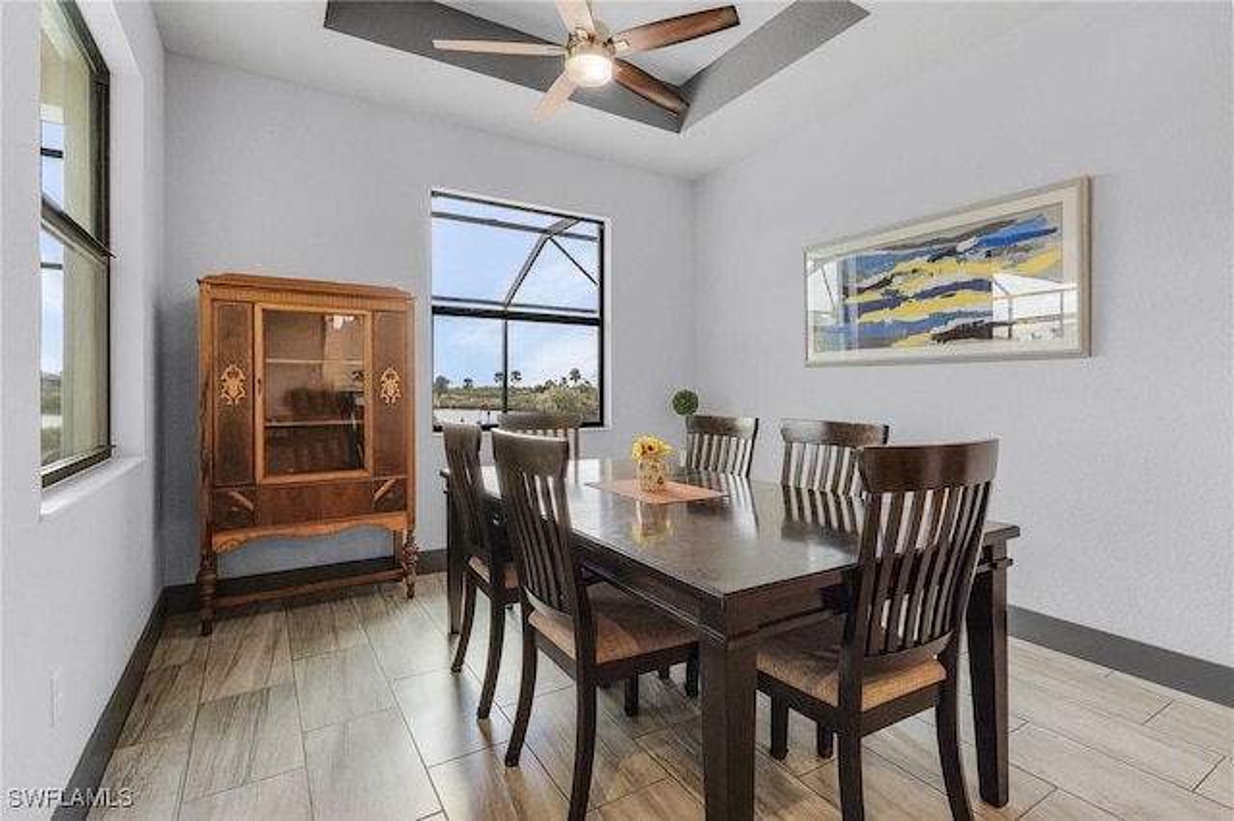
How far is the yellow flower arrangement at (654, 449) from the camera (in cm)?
225.0
